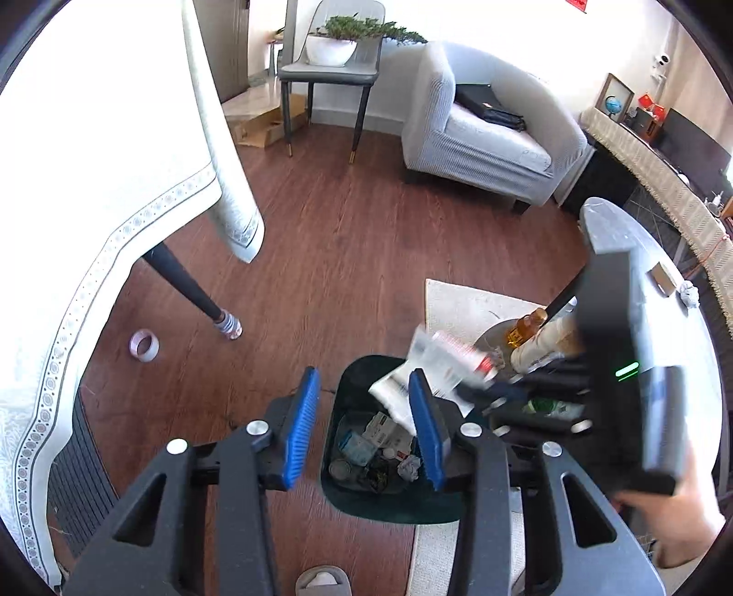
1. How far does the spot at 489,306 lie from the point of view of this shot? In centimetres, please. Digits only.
82.8
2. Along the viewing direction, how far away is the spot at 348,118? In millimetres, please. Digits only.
1391
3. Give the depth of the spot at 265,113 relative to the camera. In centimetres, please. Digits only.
126.0
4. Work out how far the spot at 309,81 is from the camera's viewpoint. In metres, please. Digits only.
0.851
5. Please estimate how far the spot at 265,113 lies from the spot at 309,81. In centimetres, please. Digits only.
56.4
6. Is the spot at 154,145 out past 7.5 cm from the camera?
yes
